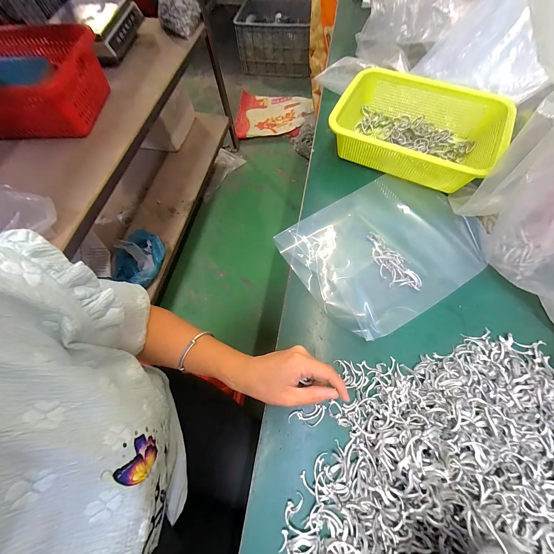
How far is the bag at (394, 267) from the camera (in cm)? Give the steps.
Edge pixels: (325, 312), (475, 217)
Real size ≈ 28.6 cm
Apparent size = √((475 − 325)² + (312 − 217)²) = 178 px
Focal length ≈ 240 px
Distance from the camera = focal length × real size / apparent size = 240 × 28.6 / 178 = 38.6 cm
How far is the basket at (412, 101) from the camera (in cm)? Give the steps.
Edge pixels: (332, 109), (506, 150)
Real size ≈ 32.2 cm
Apparent size = √((506 − 332)² + (150 − 109)²) = 179 px
Distance from the camera = focal length × real size / apparent size = 240 × 32.2 / 179 = 43.2 cm
